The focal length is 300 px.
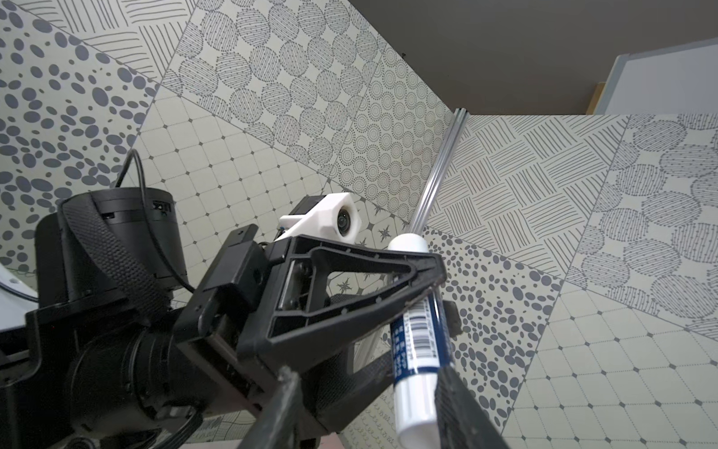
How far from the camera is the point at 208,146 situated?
55.9 centimetres

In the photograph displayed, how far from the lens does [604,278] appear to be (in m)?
0.525

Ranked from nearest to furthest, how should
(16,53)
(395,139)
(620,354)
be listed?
1. (16,53)
2. (620,354)
3. (395,139)

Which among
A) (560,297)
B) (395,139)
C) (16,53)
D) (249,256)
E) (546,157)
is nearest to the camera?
(249,256)

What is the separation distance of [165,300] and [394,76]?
704 mm

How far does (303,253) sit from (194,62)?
0.522 m

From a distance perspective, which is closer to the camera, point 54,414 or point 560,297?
point 54,414

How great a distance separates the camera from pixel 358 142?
721mm

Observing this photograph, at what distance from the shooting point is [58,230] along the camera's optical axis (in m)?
0.155

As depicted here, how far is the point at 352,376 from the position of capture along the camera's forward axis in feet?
0.472

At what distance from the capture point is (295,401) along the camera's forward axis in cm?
8.1

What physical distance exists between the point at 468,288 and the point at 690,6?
175.8 centimetres

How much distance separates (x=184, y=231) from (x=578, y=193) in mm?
775

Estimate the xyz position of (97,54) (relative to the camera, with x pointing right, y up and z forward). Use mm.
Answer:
(-390, 238, 451)

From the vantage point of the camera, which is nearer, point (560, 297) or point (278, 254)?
point (278, 254)

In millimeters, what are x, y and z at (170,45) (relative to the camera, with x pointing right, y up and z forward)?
(-308, 275, 492)

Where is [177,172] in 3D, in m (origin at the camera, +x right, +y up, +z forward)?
(-0.324, 0.087, 0.544)

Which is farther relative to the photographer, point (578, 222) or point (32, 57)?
point (578, 222)

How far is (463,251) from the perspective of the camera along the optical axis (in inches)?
30.05

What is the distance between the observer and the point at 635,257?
0.501 metres

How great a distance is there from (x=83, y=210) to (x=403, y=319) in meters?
0.163

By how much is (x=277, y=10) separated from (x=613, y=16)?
74.43 inches

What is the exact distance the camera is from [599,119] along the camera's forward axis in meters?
0.602
